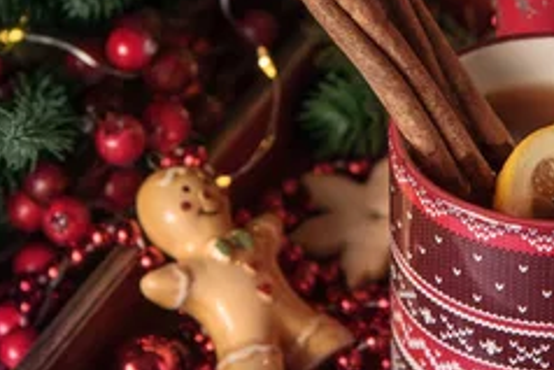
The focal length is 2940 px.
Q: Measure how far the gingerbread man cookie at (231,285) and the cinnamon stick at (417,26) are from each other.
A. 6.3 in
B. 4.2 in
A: B
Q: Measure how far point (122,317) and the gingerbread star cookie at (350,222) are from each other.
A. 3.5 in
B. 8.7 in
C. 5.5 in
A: A
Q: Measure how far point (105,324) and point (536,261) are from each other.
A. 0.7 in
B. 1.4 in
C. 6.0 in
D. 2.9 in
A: C
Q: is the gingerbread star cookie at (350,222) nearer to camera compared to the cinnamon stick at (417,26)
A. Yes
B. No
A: B
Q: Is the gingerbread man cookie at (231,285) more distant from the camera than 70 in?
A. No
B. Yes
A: A
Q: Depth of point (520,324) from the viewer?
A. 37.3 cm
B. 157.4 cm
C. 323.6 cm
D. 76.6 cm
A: D
